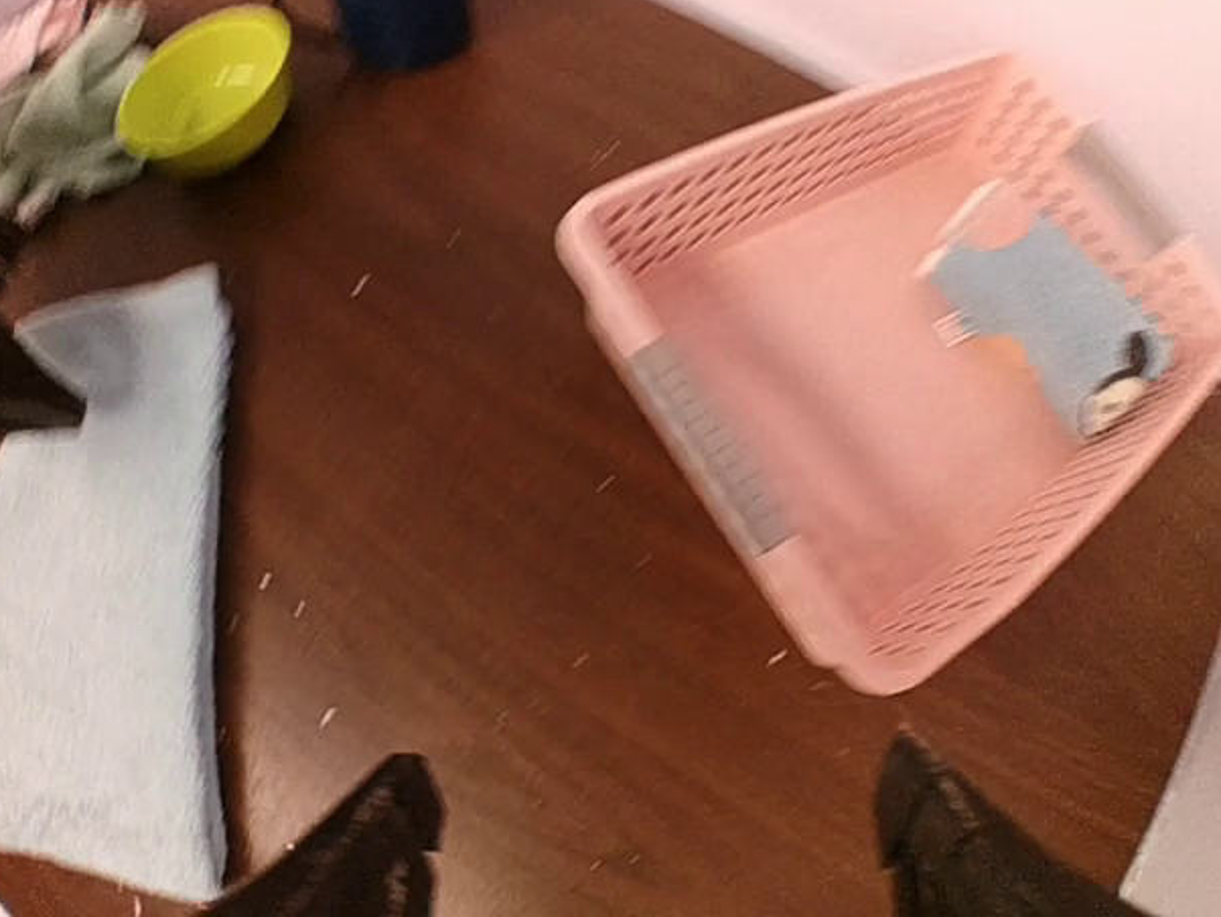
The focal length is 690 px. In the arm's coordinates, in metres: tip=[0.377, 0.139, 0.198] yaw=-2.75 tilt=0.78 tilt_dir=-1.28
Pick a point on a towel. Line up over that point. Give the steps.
Towel: at (104, 786)
Where the gripper would land: (616, 718)
Gap right in the image ~ -0.242 m
Gap up in the image ~ -0.056 m
Image right, in the arm's axes = (cos(yaw), sin(yaw)) = (cos(-2.75), sin(-2.75)) = (-0.924, -0.382)
Image up, in the arm's axes = (-sin(yaw), cos(yaw)) = (0.382, -0.924)
Move = gap right * image right + gap up * image up = -0.242 * (-0.924, -0.382) + (-0.056) * (0.382, -0.924) = (0.202, 0.144) m
Goal = tip + move = (0.377, 0.139) + (0.202, 0.144) = (0.579, 0.283) m
Distance to move = sqrt(0.202**2 + 0.144**2) = 0.248 m
Lined up to begin with (within 0.02 m)? 0.248 >= 0.02, so no
